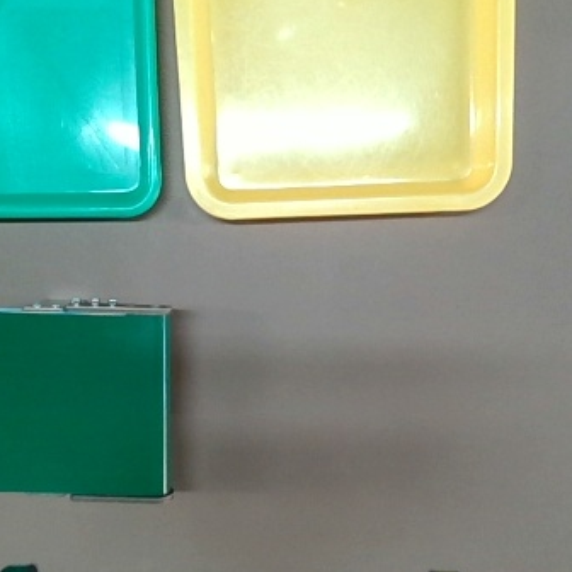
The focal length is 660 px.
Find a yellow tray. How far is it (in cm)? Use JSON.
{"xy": [344, 58], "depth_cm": 54.1}
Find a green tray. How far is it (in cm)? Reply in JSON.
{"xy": [0, 67], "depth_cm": 54.3}
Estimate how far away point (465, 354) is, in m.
0.582
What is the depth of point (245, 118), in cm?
55.1
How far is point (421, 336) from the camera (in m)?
0.579
